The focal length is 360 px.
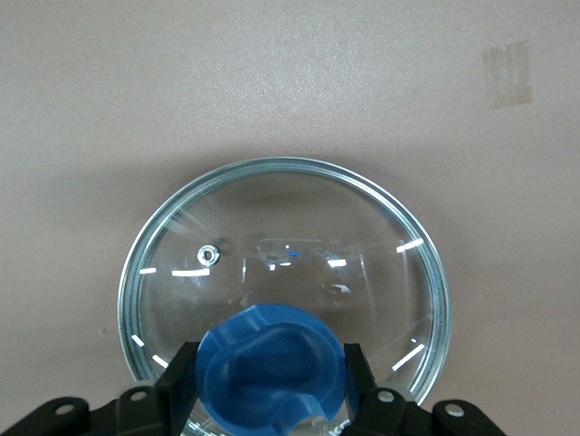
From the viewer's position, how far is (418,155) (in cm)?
18.3

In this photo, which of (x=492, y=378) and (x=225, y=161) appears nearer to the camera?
(x=225, y=161)

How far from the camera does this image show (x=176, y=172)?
18.2 centimetres

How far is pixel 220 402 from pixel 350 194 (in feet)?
0.361

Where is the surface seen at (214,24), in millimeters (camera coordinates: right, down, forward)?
(-35, -90, 168)

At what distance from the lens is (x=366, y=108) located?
0.178 m

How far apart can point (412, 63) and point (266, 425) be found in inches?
6.73

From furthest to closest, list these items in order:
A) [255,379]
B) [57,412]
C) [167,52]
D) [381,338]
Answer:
[381,338] → [167,52] → [255,379] → [57,412]

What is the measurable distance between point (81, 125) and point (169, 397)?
13.5cm

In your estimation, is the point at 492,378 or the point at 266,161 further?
the point at 492,378

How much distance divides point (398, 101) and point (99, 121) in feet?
0.481

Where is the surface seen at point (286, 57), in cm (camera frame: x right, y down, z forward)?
(-0.2, -7.6, 17.2)

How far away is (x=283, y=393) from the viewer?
136 millimetres

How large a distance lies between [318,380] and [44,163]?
16.6 centimetres

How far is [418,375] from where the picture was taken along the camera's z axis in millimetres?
201

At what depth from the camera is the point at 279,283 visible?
193 mm

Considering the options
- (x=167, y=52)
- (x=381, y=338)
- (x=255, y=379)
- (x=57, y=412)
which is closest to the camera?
(x=57, y=412)

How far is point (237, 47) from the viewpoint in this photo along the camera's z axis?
170mm

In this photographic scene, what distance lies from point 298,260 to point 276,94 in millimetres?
84

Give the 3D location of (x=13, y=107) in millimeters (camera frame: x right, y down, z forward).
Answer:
(-133, -53, 174)

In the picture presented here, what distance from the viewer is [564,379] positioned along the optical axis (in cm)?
21.4

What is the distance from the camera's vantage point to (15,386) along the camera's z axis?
20.7 centimetres
